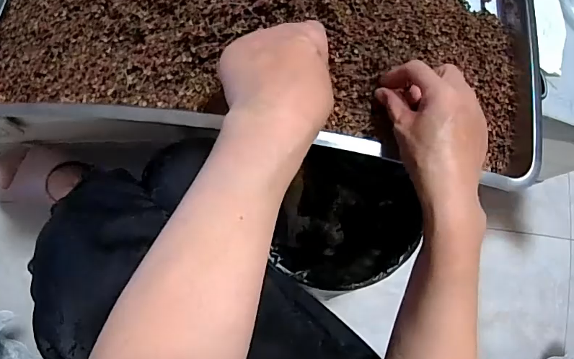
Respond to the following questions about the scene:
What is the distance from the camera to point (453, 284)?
0.33 m

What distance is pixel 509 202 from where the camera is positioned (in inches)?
35.13

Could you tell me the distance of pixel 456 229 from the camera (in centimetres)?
32.3

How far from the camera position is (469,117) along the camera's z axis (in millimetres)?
346

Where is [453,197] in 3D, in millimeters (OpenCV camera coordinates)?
(127, 10, 325)

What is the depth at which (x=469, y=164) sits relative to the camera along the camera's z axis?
335 millimetres

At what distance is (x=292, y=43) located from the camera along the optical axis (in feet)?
1.04

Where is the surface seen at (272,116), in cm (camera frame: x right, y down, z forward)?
(-0.9, -4.0, 27.7)

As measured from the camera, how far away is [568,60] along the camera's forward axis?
520mm

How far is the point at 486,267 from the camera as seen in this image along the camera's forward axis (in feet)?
3.00

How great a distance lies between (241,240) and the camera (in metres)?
0.25

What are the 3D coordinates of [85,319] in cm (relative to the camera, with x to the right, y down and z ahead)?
(-13.2, 8.7, 25.8)
